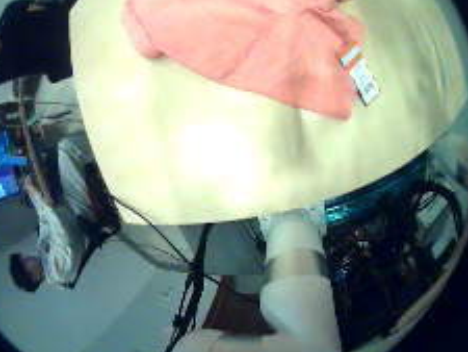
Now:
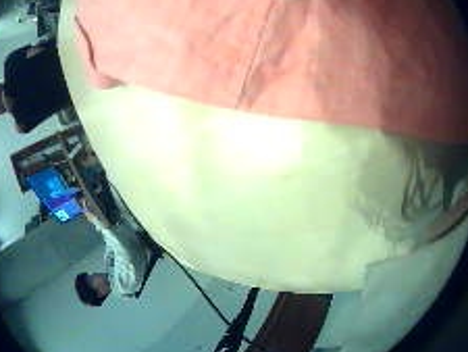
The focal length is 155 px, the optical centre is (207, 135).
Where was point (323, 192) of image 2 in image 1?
[246, 120]
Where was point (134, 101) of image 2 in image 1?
[161, 72]
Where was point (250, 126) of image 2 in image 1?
[222, 91]
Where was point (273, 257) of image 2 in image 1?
[222, 171]
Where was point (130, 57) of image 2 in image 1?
[180, 51]
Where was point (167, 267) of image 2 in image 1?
[99, 267]
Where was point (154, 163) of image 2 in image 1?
[159, 111]
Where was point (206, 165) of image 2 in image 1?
[197, 109]
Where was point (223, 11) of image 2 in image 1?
[224, 50]
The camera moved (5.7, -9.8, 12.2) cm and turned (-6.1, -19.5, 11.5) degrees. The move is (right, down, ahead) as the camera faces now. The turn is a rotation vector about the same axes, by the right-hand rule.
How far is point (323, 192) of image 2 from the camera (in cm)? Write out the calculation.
In image 1: (246, 120)
Lens distortion: too large to triangulate
Depth by eye ≈ 7.5 cm
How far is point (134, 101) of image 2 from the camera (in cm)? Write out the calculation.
In image 1: (161, 72)
Lens distortion: too large to triangulate
Depth by eye ≈ 14.6 cm
